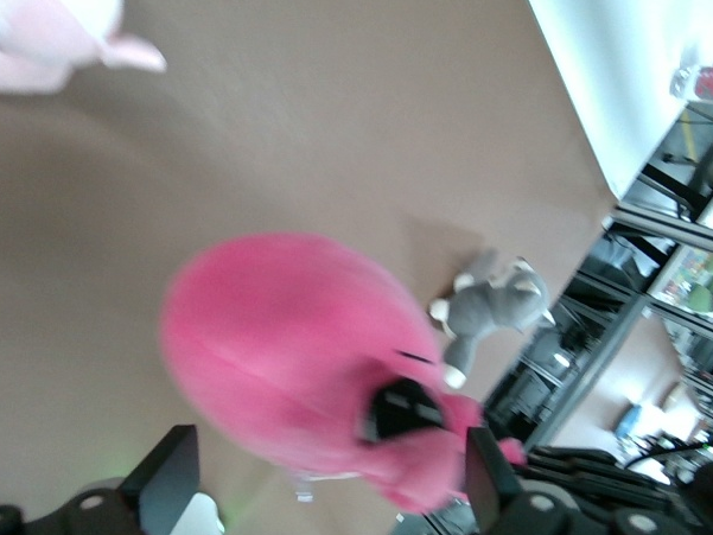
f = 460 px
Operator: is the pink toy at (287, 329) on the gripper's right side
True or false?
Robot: false
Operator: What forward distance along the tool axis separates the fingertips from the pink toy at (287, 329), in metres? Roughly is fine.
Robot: 0.09 m
